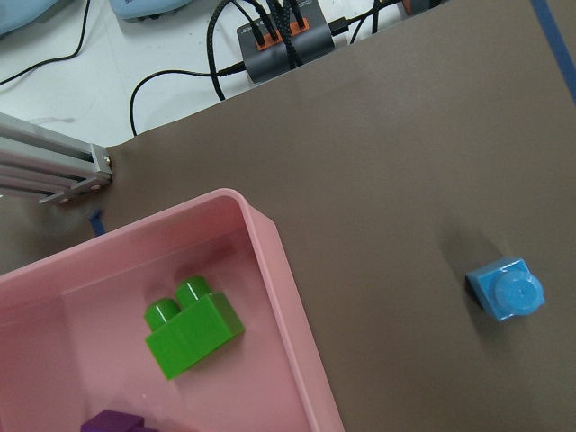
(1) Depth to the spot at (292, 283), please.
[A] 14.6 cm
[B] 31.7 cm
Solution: B
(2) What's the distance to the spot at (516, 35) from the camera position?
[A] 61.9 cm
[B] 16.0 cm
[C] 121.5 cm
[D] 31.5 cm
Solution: D
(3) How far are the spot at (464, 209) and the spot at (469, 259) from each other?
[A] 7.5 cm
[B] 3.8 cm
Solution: B
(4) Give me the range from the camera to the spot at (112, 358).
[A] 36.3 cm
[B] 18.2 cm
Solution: A
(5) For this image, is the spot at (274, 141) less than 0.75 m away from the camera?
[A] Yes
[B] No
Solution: A
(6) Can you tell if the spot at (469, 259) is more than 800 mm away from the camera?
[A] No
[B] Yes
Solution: A
